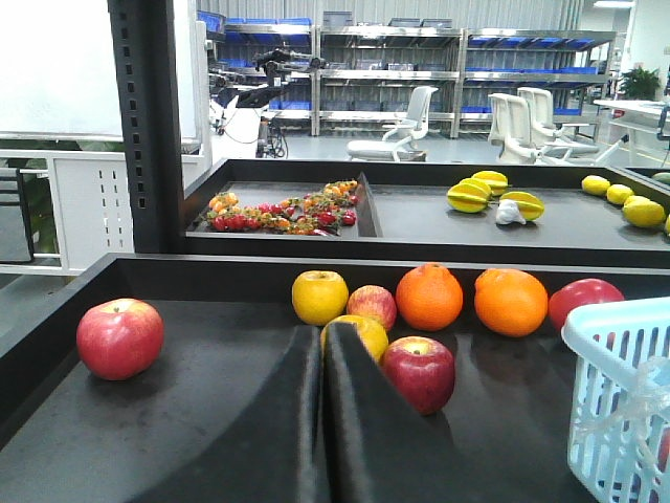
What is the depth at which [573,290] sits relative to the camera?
690 mm

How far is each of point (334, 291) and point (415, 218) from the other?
57.4 cm

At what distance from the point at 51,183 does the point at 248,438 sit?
195.5 cm

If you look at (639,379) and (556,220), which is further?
(556,220)

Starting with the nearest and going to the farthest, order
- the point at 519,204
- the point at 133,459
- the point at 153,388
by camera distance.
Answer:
the point at 133,459
the point at 153,388
the point at 519,204

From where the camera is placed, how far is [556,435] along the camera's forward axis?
0.537 metres

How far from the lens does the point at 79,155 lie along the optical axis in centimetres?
164.3

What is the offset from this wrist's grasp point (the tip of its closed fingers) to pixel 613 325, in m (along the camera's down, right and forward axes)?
(0.056, 0.268, 0.358)

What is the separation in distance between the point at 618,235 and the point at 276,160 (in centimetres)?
90.4

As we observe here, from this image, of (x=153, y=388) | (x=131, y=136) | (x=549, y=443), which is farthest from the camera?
(x=131, y=136)

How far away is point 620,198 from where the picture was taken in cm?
135.8

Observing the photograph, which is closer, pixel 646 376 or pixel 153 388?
pixel 646 376

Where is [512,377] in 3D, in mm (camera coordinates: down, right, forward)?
(178, 232, 634)

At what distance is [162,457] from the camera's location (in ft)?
1.621

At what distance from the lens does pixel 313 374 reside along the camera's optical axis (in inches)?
3.62

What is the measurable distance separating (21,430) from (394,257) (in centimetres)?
58.8

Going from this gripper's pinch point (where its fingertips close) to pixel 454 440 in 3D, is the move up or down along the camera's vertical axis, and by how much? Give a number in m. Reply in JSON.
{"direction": "down", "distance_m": 0.180}

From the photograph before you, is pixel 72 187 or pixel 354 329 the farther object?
pixel 72 187

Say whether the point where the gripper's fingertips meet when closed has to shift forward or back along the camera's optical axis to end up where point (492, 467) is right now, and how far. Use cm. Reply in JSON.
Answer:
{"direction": "forward", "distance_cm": 37.0}

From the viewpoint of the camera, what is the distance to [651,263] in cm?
89.7

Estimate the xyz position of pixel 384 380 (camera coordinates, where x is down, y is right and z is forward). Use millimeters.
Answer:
(26, 11, 89)

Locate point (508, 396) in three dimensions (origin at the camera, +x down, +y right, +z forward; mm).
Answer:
(190, 214, 599)

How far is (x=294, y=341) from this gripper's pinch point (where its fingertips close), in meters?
0.020

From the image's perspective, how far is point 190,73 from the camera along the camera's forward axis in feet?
4.441

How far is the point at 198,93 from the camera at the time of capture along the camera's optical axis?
1.370 m

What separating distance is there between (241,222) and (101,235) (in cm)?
94.2

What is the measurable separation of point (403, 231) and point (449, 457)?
3.596 ft
